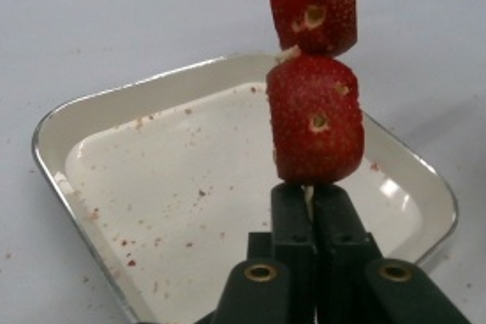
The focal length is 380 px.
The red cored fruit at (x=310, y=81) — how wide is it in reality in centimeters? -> About 2.1 cm.
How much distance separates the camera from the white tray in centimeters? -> About 18.4 cm.
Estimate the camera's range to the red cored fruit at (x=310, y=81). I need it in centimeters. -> About 8.1 cm.
